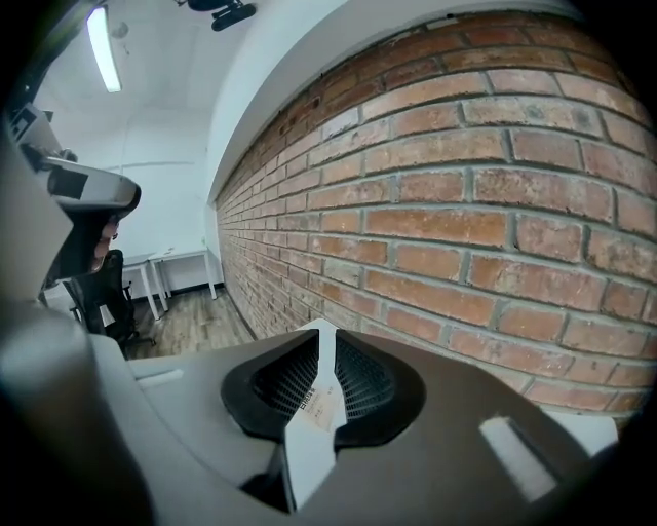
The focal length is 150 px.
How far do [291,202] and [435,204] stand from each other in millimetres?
398

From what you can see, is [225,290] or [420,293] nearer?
[420,293]

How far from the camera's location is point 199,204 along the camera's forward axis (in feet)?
6.321

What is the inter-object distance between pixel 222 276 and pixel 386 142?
2.835 m

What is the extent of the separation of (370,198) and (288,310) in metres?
0.514

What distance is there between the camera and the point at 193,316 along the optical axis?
144.4cm

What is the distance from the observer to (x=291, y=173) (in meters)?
0.444

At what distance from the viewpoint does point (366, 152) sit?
0.838ft

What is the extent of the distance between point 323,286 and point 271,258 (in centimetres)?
33.3

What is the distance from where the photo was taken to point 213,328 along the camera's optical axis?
1.322 metres

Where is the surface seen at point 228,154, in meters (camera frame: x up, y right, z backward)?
(0.565, -0.537, -0.652)

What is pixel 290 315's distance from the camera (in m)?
0.597

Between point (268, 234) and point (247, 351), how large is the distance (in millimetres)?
609

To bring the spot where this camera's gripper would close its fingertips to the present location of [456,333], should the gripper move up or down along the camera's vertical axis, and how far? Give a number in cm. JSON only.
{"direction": "down", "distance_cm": 6.7}

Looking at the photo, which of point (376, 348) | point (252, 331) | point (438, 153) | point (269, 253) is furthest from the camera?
point (252, 331)

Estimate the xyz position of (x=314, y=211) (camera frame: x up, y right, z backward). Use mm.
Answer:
(126, -34, -394)

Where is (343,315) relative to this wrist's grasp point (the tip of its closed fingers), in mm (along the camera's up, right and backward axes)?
(-91, 47, -265)

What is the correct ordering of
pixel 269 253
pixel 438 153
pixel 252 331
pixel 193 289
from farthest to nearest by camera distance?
1. pixel 193 289
2. pixel 252 331
3. pixel 269 253
4. pixel 438 153

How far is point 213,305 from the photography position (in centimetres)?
174.1

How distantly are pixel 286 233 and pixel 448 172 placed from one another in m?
0.463

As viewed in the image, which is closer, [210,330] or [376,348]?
[376,348]

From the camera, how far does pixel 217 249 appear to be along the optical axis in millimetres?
2182

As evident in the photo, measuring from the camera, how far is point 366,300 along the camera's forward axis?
313mm

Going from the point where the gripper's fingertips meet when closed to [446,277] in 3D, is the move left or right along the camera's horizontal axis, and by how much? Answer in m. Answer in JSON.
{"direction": "right", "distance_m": 0.186}

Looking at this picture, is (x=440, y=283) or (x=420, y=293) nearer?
(x=440, y=283)

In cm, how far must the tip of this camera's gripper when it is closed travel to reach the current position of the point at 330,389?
20.3

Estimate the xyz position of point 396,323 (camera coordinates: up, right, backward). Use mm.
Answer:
(-124, 133, -269)
